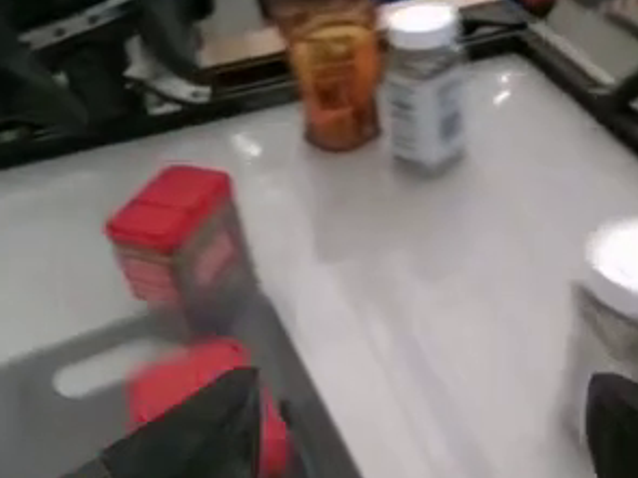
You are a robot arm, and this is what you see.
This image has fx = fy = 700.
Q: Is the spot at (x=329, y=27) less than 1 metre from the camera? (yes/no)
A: Yes.
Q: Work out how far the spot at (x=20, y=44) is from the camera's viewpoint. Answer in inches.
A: It's 14.7 inches away.
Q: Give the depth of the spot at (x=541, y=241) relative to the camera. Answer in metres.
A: About 0.438 metres.
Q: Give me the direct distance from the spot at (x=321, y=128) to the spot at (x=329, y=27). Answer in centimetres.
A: They're about 7.8 centimetres apart.
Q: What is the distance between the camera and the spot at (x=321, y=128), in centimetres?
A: Estimated at 54.3 centimetres.
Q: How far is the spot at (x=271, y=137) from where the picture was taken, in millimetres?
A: It's roughly 586 millimetres from the lens.
